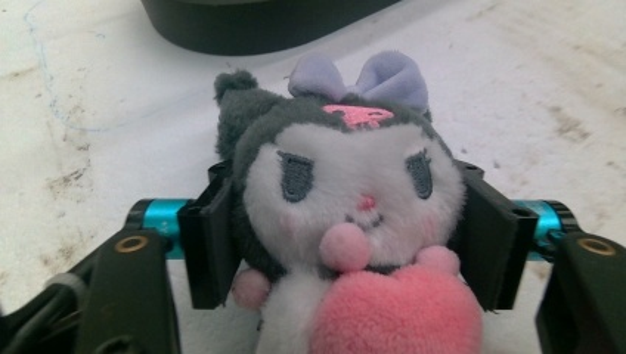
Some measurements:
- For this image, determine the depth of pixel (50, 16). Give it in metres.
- 0.224 meters
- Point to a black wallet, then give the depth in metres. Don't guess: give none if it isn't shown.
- none
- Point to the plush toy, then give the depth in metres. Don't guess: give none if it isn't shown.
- (347, 221), 0.071 meters
